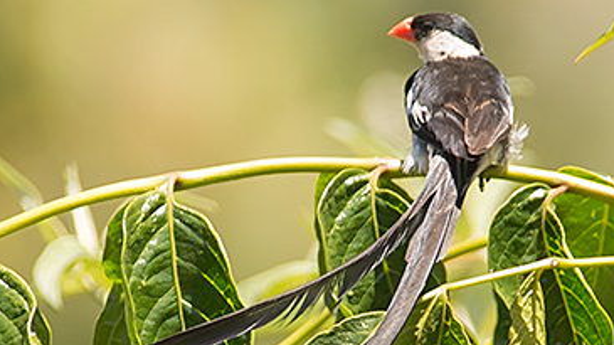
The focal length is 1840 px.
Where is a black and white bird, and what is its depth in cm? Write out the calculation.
Location: (456, 101)
Opposite edges: (431, 14), (478, 175)
Size in the image = √((478 − 431)² + (175 − 14)²) = 168 px
Actual size ≈ 6.2 cm
Distance = focal length × actual size ÷ size in the image = 1840 × 6.2 ÷ 168 = 67.9 cm
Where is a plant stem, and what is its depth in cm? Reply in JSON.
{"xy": [561, 265], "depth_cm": 55.7}
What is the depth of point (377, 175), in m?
0.573
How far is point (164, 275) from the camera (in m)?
0.553
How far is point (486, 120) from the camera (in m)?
0.657
